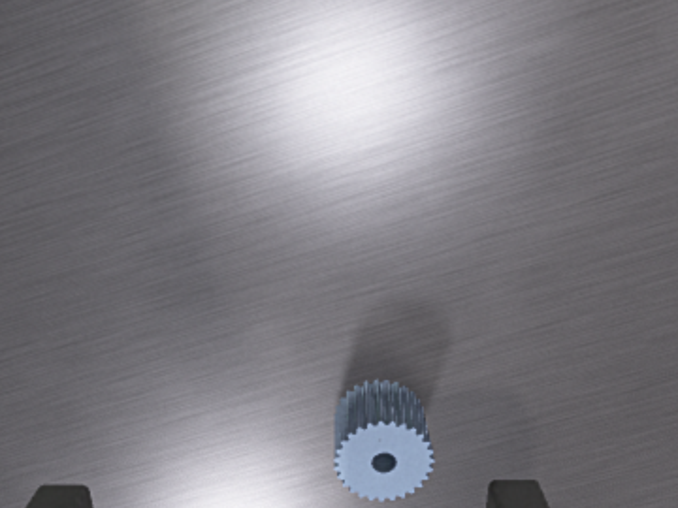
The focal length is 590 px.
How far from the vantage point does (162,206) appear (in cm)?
13.9

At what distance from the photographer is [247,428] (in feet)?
0.524

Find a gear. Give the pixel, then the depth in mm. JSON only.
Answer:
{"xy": [381, 429], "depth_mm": 138}

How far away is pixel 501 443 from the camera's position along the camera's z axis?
0.162 metres

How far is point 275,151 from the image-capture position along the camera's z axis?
0.442 ft

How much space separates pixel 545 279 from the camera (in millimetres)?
145

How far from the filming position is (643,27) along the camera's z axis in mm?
127

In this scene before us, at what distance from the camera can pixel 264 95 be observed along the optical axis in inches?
5.15

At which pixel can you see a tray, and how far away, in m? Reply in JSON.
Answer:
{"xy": [353, 194], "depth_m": 0.138}

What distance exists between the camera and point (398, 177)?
0.449 ft
